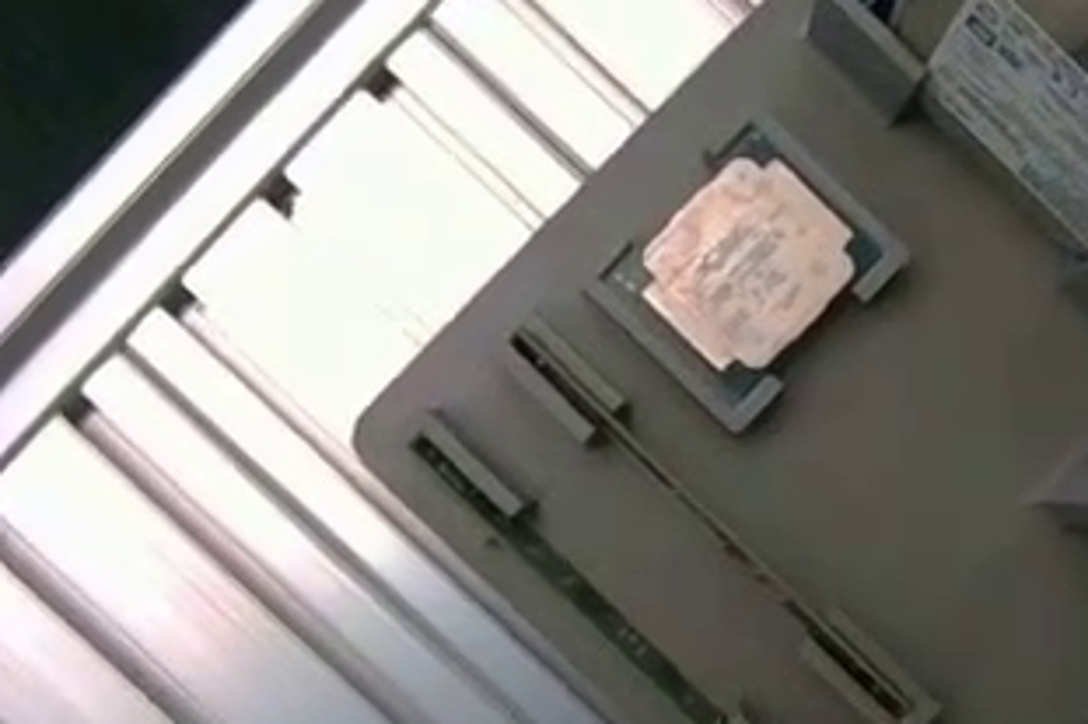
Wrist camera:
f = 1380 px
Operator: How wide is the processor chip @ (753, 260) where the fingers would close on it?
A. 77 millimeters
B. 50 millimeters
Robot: B
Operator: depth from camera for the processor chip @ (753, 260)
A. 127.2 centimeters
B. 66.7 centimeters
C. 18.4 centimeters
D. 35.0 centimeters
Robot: D
